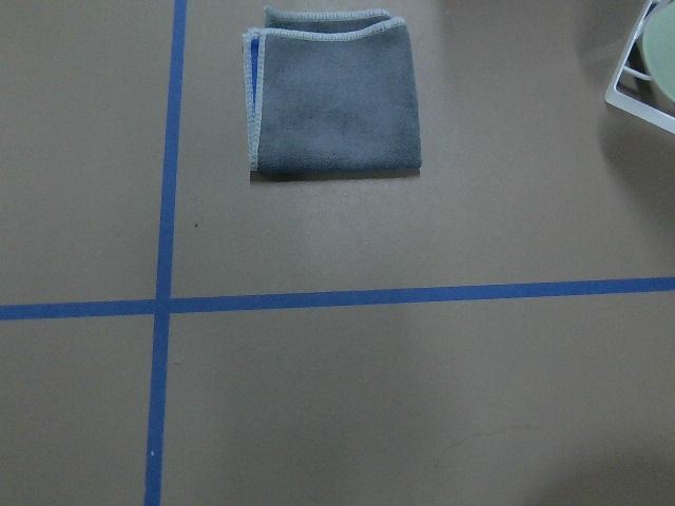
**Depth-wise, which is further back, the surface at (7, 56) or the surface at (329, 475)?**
The surface at (7, 56).

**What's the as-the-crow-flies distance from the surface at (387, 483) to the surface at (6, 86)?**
39.7 centimeters.

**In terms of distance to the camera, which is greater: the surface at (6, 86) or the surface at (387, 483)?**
The surface at (6, 86).

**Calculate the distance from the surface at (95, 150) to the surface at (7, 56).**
11.2 centimeters.

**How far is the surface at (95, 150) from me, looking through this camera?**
35.8 centimeters.

